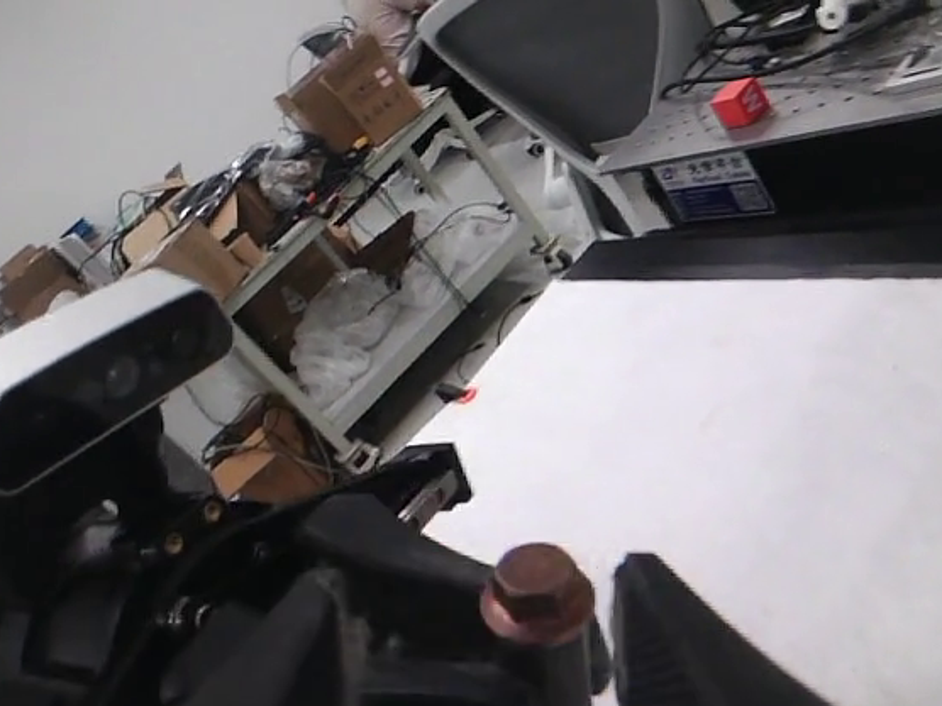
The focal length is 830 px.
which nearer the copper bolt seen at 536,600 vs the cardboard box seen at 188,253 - The copper bolt
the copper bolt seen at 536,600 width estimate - 0.019 m
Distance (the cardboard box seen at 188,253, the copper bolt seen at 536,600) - 2.622 m
